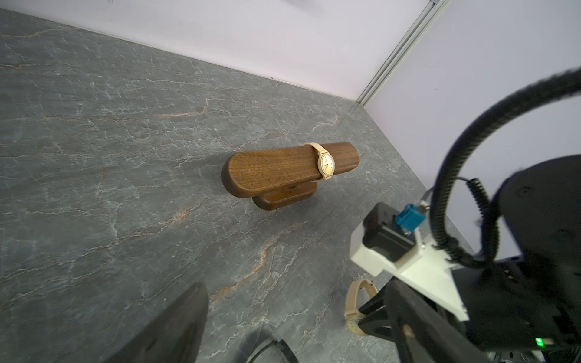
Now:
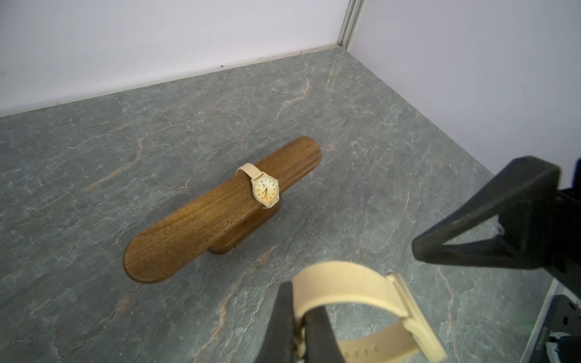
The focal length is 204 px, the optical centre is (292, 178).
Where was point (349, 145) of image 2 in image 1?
[364, 172]
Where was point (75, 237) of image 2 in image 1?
[144, 148]
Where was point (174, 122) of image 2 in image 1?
[235, 99]
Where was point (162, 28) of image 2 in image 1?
[247, 29]
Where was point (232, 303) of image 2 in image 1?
[271, 251]
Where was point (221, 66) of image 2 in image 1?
[272, 78]
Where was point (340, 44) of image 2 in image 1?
[359, 102]
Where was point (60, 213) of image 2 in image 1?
[134, 124]
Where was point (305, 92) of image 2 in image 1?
[334, 122]
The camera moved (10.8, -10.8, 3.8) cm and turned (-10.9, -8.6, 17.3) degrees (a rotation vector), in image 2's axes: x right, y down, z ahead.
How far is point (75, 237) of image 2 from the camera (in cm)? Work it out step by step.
Same point in image 1: (144, 148)
Lens distortion: small
Without the rotation = (144, 148) rotated by (10.9, 8.6, -17.3) degrees = (176, 151)
Shift in x = 176 - 75 = 101 px
Pixels from centre = 176 - 292 = -116 px
Depth = (focal length × move right - pixels from centre × move ahead) / shift = (204 × 10.8 - (-116) × 3.8) / 101 = (2203.2 - (-440.8)) / 101 = 2644 / 101 = 26.2 cm
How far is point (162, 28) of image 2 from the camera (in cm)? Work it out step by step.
Same point in image 1: (247, 29)
Lens distortion: small, but non-square pixels can throw off triangulation
Estimated depth ≈ 40.3 cm
